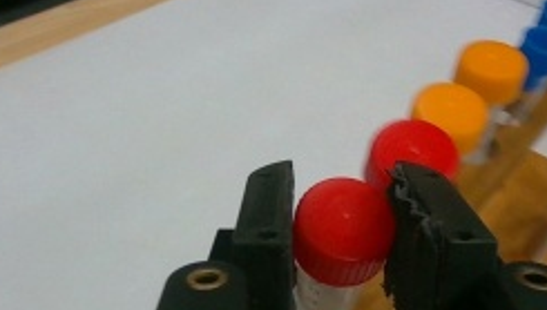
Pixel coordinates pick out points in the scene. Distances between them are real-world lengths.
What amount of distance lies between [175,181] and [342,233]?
20.6 centimetres

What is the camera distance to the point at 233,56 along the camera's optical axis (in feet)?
1.25

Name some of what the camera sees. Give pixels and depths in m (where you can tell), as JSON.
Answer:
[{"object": "red-capped clear plastic tube", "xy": [342, 239]}, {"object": "brown wooden rack", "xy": [541, 181], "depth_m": 0.260}]

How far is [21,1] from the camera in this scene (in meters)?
1.75

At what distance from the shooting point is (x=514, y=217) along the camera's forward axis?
0.796 feet

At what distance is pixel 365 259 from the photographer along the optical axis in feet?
0.30

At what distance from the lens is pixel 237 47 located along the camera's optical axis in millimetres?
389

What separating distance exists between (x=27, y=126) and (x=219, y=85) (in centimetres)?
12.8

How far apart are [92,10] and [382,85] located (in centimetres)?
29.0

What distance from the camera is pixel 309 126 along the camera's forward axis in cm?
32.0

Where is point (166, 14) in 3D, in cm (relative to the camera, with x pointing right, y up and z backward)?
(-9.1, 11.9, -42.8)

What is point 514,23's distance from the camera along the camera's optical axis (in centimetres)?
41.4

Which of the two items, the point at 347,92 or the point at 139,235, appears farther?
the point at 347,92

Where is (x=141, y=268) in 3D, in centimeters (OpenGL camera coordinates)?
(-6.6, -5.7, -24.2)

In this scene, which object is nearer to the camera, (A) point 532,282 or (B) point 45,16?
(A) point 532,282

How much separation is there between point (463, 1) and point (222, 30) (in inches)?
8.70

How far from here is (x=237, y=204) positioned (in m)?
0.27

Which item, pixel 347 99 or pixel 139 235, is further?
pixel 347 99
